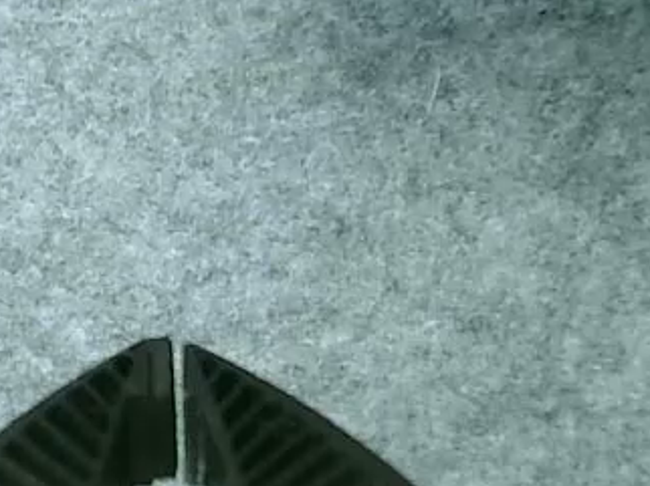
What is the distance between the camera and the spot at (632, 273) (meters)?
0.190
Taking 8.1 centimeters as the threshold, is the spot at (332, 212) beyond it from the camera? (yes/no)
yes
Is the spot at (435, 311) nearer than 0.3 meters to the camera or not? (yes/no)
yes
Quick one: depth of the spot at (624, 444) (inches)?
8.0
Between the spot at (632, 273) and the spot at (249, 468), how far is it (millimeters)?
111
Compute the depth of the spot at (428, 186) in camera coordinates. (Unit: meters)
0.185
